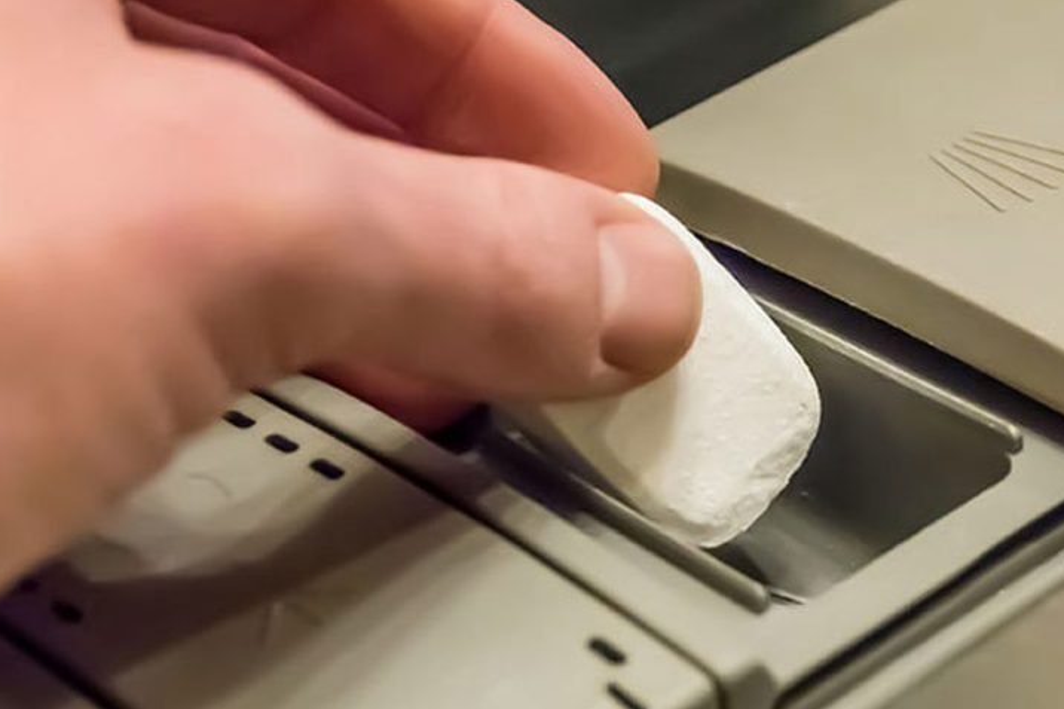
### Let me know the depth of the white dishwasher tablet. Measure in cm. Tell me briefly.
It's roughly 35.8 cm from the lens.

### Find how much deeper point 1021,277 is than point 268,326 in this image. Measure in cm. Tell me briefly.
About 8.0 cm further away.

### What's the camera's distance to point 670,321? Measure in cm. Tell me briefly.
About 34.5 cm from the camera.

### Quick one: depth of point 647,531? Measure in cm. Tell me briefly.
I'd estimate 35.9 cm.

### What's the as-the-crow-flies distance from point 670,321 to point 268,326? Measure in cm. Tell me briefly.
Roughly 5.6 cm.

### So how far is the white dishwasher tablet at pixel 699,418 from point 647,531? Measure in cm. Tell me briefly.
I'd say 1.3 cm.

